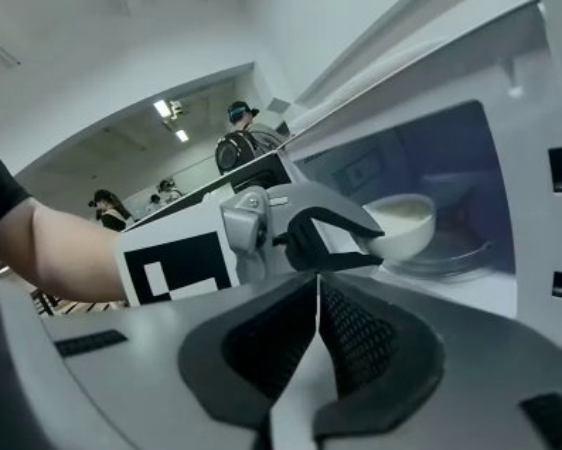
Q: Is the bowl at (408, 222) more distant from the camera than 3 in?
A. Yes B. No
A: A.
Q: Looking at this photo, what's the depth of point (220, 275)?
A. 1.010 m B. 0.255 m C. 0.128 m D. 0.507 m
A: C.
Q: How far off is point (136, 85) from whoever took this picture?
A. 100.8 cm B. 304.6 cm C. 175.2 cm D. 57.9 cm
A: C.
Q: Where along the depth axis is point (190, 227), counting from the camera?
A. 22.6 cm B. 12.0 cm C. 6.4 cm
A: B.
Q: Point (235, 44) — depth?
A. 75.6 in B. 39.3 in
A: A.
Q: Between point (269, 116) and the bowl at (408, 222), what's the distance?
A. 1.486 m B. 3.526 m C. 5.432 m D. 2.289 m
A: B.
